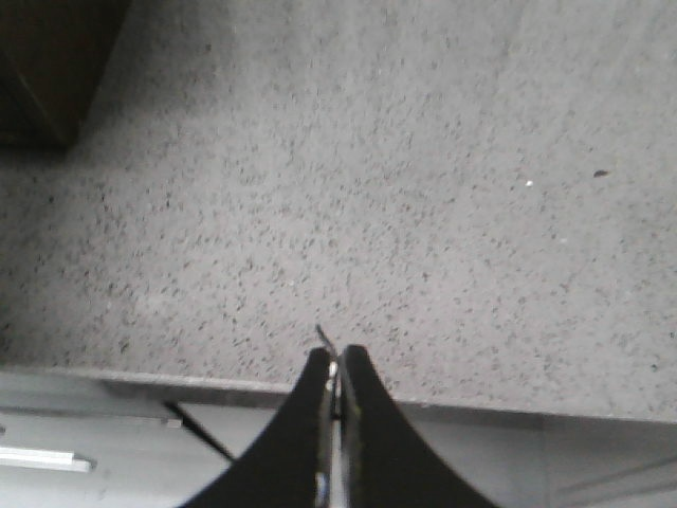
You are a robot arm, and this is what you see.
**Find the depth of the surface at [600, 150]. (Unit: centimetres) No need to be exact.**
31 centimetres

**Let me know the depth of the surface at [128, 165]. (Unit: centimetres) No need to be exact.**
30 centimetres

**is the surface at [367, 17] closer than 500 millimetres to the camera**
yes

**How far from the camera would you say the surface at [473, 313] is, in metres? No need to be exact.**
0.26 metres

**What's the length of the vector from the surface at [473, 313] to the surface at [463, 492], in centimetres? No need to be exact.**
20 centimetres

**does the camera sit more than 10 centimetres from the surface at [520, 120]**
yes

